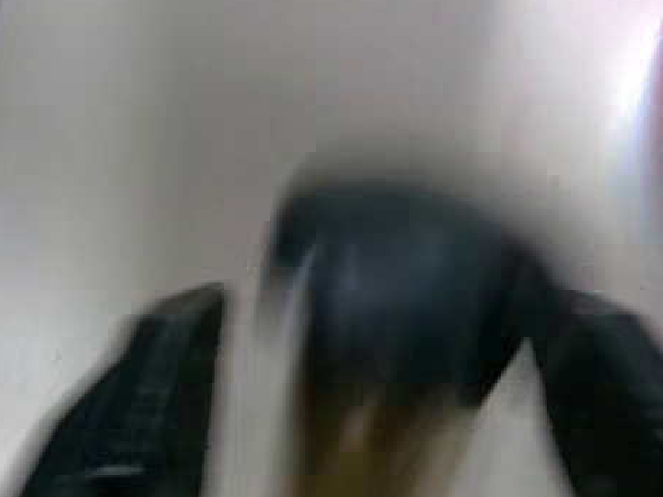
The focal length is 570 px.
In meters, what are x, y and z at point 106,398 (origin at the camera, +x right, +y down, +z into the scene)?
(-0.027, 0.018, 0.067)

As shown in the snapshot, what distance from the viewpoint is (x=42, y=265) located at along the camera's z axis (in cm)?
16.6

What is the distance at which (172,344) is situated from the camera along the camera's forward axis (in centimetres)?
7.3

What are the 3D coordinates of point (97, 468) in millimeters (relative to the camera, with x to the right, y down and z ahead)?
(-25, 23, 58)

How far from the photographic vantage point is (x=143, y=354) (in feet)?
0.24

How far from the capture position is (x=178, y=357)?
0.232ft

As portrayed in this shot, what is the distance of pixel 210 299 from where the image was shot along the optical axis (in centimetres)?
8.9

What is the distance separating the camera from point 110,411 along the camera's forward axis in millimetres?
65

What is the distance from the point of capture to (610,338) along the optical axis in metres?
0.07

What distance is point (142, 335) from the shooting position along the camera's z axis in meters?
0.08

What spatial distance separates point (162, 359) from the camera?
7.1 cm
